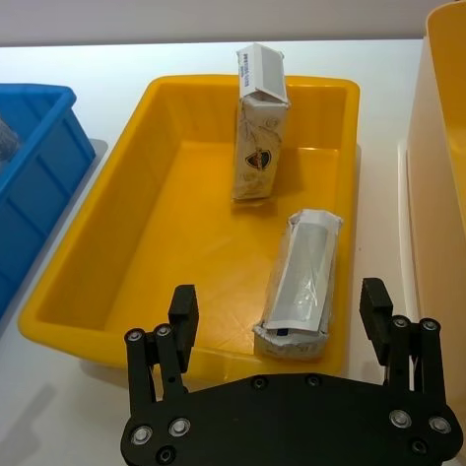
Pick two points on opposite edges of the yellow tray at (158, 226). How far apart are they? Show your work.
Real span ≈ 17.5 cm
Opposite edges: (75, 219), (351, 235)
Apparent span = √((351 - 75)² + (235 - 219)²) = 276 px
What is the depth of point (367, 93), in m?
0.414
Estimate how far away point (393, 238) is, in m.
0.312
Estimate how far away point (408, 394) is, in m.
0.114
